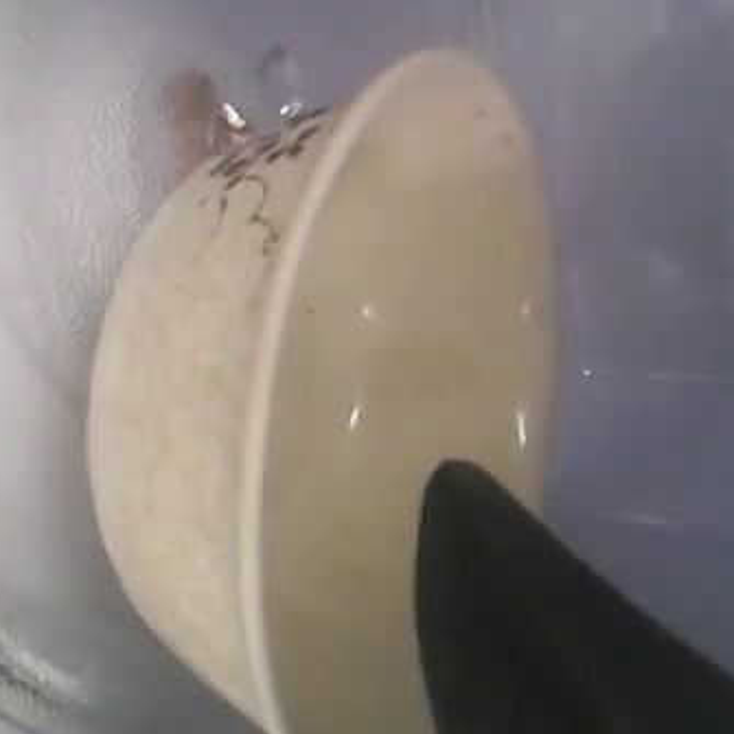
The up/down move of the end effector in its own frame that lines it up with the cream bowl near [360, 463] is 39 mm down.
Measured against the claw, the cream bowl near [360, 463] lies right.
